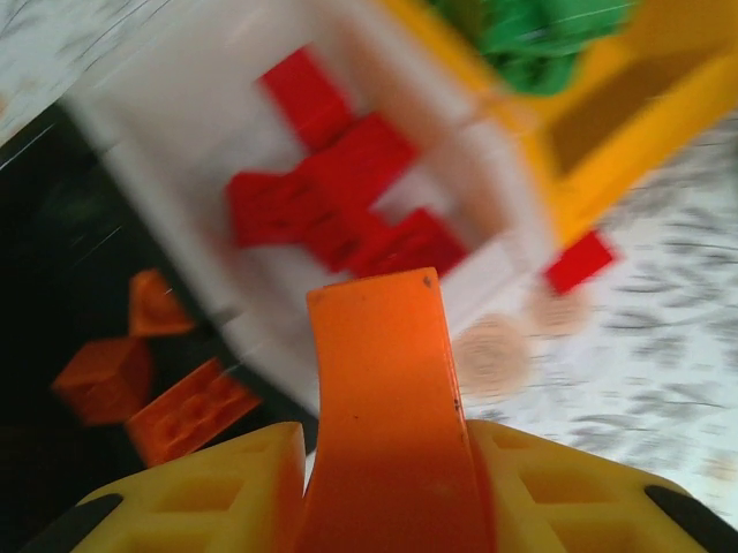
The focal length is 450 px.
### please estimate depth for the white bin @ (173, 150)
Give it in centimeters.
about 23.2 cm

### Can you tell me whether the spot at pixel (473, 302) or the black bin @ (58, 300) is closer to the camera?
the spot at pixel (473, 302)

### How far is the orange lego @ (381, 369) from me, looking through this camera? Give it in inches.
about 3.2 in

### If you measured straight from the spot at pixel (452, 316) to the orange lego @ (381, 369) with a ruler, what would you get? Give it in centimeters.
about 11.5 cm

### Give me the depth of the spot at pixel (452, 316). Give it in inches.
about 7.5 in

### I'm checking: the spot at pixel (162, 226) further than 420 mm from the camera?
no

